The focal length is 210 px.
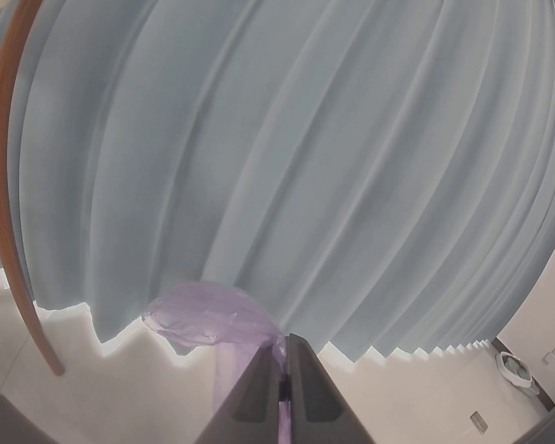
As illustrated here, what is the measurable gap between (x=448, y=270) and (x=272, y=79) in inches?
30.73

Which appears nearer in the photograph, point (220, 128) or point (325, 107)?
point (220, 128)

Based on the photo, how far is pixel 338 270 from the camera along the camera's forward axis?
49.9 cm

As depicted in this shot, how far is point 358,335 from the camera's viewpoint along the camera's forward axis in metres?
0.613

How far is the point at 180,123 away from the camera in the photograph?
0.318 metres

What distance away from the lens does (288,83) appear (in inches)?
10.28

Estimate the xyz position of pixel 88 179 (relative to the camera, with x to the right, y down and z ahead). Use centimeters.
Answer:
(-33.1, -7.8, 28.7)

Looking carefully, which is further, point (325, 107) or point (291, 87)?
point (325, 107)

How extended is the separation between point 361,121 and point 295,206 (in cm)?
20.1

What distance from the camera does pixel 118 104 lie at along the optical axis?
206 millimetres

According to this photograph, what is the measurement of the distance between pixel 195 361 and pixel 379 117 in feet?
2.234

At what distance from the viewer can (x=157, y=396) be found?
330 millimetres

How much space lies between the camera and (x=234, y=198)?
1.007 ft

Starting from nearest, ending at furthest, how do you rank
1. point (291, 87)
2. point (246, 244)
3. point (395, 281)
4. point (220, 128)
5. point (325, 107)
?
point (291, 87)
point (220, 128)
point (325, 107)
point (246, 244)
point (395, 281)

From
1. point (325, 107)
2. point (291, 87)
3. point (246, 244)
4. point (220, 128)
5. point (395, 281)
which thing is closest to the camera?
point (291, 87)

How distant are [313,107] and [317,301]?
0.459m

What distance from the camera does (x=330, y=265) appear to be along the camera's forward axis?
0.509 metres

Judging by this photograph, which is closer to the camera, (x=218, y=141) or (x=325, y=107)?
(x=218, y=141)

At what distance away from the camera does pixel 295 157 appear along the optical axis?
15.82 inches

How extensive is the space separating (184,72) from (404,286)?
28.45 inches

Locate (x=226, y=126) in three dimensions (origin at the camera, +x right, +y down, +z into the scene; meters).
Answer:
(-0.079, -0.150, 0.308)

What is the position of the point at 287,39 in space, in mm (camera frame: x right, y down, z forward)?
(15, -270, 254)

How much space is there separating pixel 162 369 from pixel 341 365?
57.8 cm
